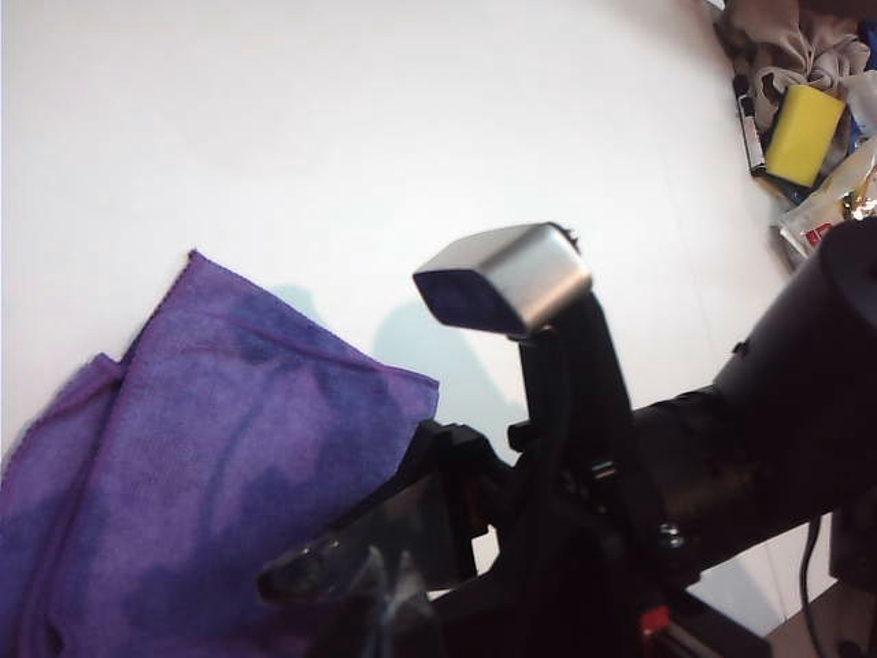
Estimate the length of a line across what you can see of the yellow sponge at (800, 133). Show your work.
Physical size ≈ 7.1 cm
Opposite edges: (776, 124), (828, 145)
Size in the image = √((828 − 776)² + (145 − 124)²) = 56 px
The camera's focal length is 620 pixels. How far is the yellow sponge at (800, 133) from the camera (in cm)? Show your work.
Depth = focal length × physical size / size in the image = 620 × 7.1 / 56 = 78.6 cm
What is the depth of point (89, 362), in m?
0.25
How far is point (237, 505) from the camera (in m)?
0.26
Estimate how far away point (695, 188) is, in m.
0.64
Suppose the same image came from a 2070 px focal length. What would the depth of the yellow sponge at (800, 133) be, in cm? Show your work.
Depth = focal length × physical size / size in the image = 2070 × 7.1 / 56 = 262.4 cm
